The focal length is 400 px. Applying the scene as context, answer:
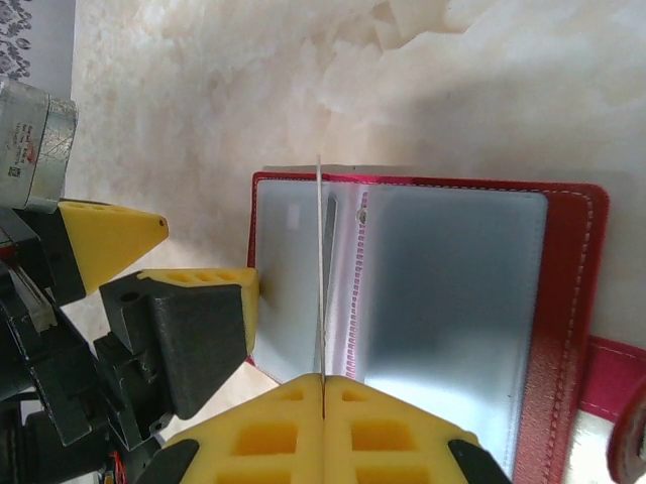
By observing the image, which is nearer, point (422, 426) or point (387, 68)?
point (422, 426)

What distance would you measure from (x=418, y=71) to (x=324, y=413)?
12.8cm

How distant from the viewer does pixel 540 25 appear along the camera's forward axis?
0.389 ft

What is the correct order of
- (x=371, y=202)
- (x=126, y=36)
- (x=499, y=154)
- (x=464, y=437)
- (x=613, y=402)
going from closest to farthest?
(x=464, y=437) → (x=613, y=402) → (x=499, y=154) → (x=371, y=202) → (x=126, y=36)

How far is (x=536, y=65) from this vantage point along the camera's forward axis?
120 mm

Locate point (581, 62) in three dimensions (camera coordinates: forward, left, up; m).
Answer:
(0.111, -0.073, 0.052)

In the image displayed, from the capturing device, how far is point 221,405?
0.806 ft

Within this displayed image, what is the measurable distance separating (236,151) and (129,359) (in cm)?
13.6

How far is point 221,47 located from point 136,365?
19.6cm

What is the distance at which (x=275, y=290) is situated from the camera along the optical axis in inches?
7.57

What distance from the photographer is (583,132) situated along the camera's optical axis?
111 mm

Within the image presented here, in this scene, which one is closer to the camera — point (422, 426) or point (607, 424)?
point (422, 426)

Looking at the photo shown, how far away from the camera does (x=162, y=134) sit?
0.307 metres

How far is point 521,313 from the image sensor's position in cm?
11.7

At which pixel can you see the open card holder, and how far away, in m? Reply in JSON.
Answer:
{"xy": [444, 292], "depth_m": 0.132}

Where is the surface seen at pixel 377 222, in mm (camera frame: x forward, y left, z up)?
(149, -20, 9)

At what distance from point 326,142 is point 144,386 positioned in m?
0.127

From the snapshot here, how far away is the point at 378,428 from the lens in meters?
0.071
